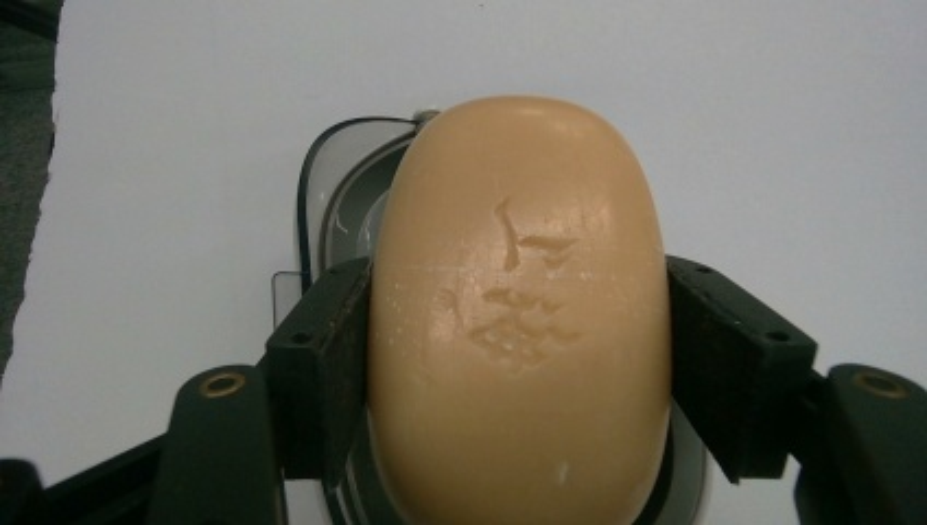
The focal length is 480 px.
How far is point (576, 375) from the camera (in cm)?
7.6
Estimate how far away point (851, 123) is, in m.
0.207
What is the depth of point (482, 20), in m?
0.228
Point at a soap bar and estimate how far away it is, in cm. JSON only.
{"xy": [519, 342], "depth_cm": 7.6}
